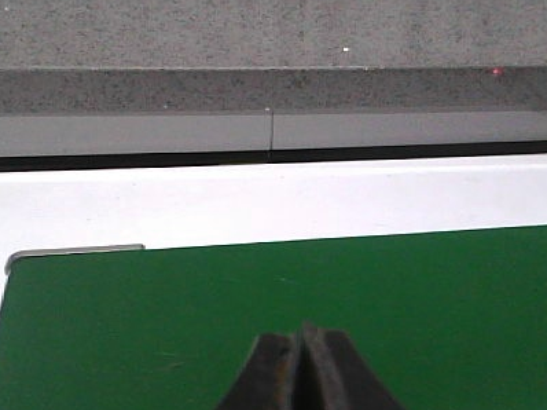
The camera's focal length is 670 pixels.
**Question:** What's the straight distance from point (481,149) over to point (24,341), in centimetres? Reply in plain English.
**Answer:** About 44.2 cm.

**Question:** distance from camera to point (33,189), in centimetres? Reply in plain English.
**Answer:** About 56.7 cm.

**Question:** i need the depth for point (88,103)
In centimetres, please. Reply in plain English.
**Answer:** 55.0 cm.

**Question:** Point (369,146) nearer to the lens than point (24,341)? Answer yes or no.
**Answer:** No

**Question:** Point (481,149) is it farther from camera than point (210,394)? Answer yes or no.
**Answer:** Yes

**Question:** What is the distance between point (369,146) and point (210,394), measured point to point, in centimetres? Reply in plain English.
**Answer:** My estimate is 34.0 cm.

